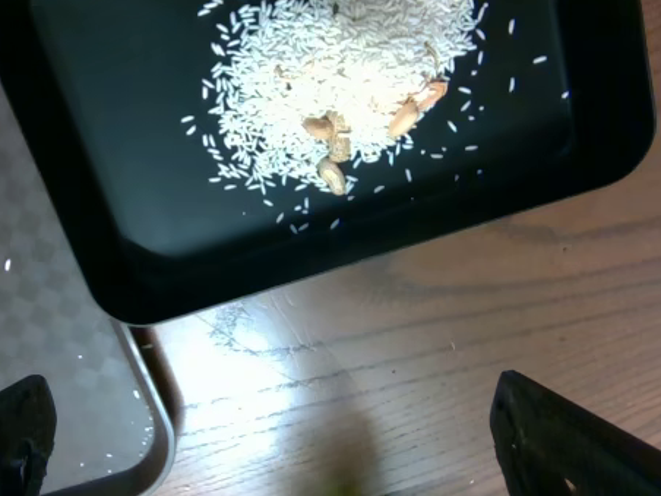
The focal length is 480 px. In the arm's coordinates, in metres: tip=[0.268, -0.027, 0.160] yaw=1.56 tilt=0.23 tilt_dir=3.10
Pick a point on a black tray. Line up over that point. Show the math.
Black tray: at (97, 44)
Where the gripper would land: (262, 245)
Error right in the picture ≈ -0.084 m
Error up in the picture ≈ 0.104 m
Picture right, in the arm's axes = (cos(yaw), sin(yaw)) = (cos(1.56), sin(1.56)) = (0.011, 1.000)
Picture up, in the arm's axes = (-sin(yaw), cos(yaw)) = (-1.000, 0.011)
Move = error right × picture right + error up × picture up = -0.084 × (0.011, 1.000) + 0.104 × (-1.000, 0.011) = (-0.105, -0.083) m
Goal = tip + move = (0.268, -0.027) + (-0.105, -0.083) = (0.163, -0.110) m
Length of the move = √((-0.105)² + (-0.083)²) = 0.134 m
Lined up before the move (within 0.02 m)? 0.134 ≥ 0.02, so no
